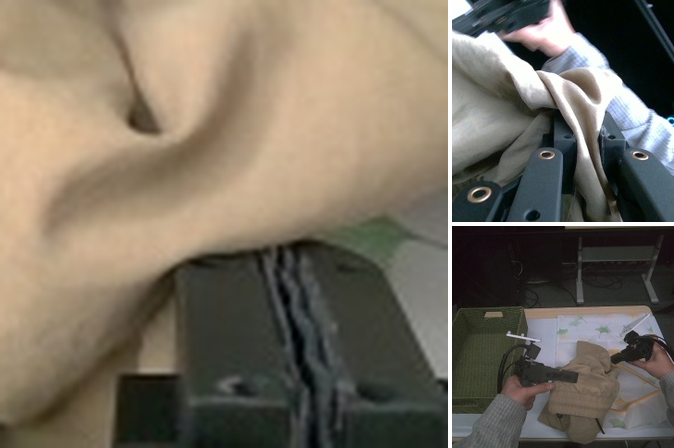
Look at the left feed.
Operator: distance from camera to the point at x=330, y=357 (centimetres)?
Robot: 8.6 centimetres from the camera.
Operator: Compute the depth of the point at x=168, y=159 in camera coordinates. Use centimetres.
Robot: Approximately 10.7 centimetres.
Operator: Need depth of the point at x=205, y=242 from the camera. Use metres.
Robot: It's roughly 0.114 metres from the lens.
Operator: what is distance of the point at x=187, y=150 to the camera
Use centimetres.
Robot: 10.8 centimetres or so.
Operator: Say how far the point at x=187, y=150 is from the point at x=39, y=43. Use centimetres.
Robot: They're about 2.1 centimetres apart.
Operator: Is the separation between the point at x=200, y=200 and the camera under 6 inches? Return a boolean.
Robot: true
